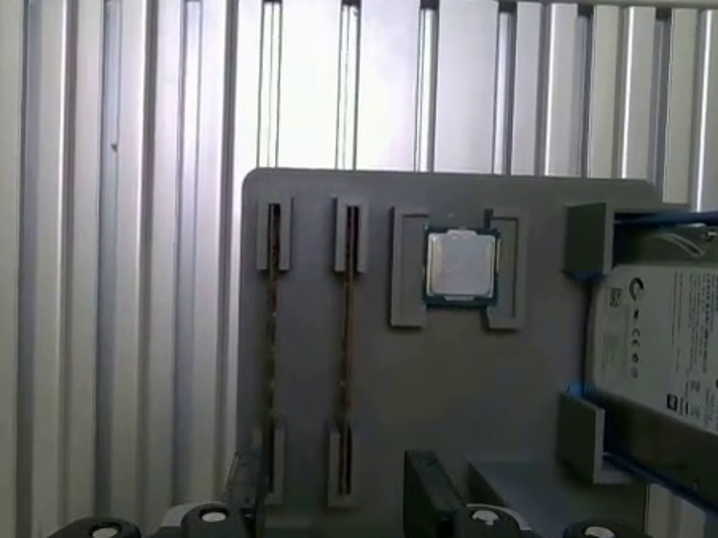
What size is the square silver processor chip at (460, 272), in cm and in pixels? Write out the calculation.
True size ≈ 3.5 cm
Edges: (459, 303), (462, 230)
Apparent size = √((462 − 459)² + (303 − 230)²) = 73 px
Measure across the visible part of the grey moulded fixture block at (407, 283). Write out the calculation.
True size ≈ 5.7 cm
Edges: (407, 327), (409, 209)
Apparent size = √((409 − 407)² + (327 − 209)²) = 118 px
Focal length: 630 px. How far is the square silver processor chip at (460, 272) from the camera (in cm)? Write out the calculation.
Distance from the camera = focal length × true size / apparent size = 630 × 3.5 / 73 = 30.2 cm
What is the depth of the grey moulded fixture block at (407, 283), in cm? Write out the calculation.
Distance from the camera = focal length × true size / apparent size = 630 × 5.7 / 118 = 30.4 cm
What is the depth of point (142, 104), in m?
0.312
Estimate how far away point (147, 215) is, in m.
0.313
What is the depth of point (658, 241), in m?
0.254
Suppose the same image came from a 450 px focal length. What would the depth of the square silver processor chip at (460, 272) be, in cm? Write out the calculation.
Distance from the camera = focal length × true size / apparent size = 450 × 3.5 / 73 = 21.6 cm
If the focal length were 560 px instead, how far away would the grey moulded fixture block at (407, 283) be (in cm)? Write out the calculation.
Distance from the camera = focal length × true size / apparent size = 560 × 5.7 / 118 = 27.1 cm
